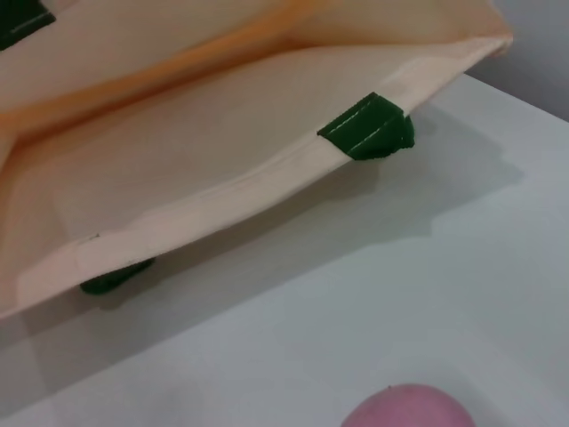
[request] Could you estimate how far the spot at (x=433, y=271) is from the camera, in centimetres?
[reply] 26.2
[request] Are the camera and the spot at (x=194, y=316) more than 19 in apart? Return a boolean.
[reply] False
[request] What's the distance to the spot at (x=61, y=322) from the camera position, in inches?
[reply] 10.6
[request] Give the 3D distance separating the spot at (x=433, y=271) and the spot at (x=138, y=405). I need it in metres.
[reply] 0.148
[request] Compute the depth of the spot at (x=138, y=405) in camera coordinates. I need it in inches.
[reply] 9.1
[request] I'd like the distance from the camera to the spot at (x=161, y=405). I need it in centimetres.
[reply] 22.9
